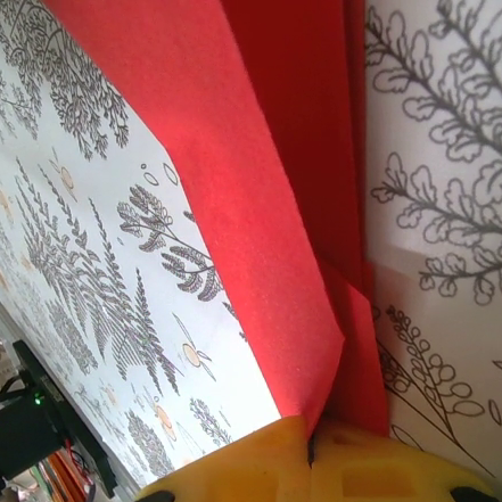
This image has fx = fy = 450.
With depth held fixed, what translation aligns the gripper with the red paper @ (x=251, y=120)?
Answer: 0.009 meters left / 0.064 meters up
Tell me the distance from the viewpoint to the red paper @ (x=251, y=120).
Answer: 0.064 meters
